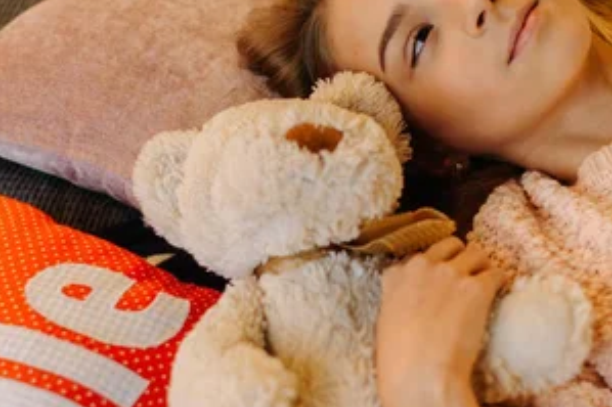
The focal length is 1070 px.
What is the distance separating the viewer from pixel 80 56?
1.27 metres

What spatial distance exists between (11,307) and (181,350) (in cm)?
19

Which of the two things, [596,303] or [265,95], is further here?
[265,95]

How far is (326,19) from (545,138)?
0.27 meters

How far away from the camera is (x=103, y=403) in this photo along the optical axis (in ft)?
3.02

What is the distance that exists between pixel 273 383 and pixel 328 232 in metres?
0.14

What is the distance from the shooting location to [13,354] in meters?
0.93

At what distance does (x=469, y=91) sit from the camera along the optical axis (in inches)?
42.1

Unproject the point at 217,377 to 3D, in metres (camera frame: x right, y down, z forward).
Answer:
(-0.07, 0.13, 0.81)

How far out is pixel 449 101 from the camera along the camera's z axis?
1089mm

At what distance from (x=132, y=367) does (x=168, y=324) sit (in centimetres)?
6

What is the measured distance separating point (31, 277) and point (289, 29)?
425 millimetres

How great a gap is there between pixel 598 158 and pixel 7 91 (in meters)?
0.67

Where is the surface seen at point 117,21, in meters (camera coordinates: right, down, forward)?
(-0.22, -0.22, 1.31)

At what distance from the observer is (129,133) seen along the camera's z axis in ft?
4.00

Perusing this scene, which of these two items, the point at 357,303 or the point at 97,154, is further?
the point at 97,154

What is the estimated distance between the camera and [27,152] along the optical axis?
125 centimetres

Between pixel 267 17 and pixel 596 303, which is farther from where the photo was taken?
pixel 267 17

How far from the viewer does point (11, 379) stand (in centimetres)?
92

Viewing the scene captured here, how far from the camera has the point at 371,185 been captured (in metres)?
0.87

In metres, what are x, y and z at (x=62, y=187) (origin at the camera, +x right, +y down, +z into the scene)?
(-0.29, -0.02, 1.30)
